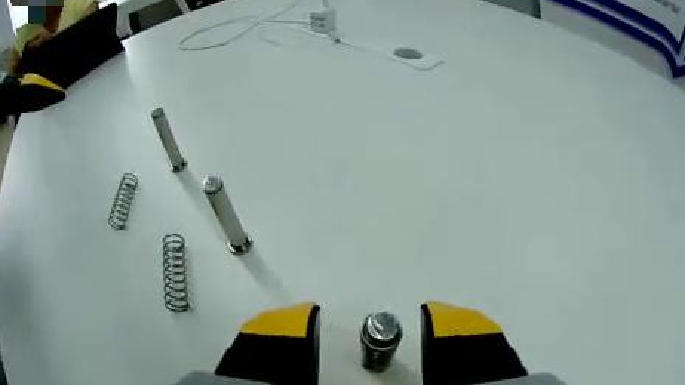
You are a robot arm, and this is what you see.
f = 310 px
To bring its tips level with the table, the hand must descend 0.04 m.
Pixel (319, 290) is 0.00 m above the table.
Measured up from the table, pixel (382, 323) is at 0.06 m.
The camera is 0.17 m above the table.
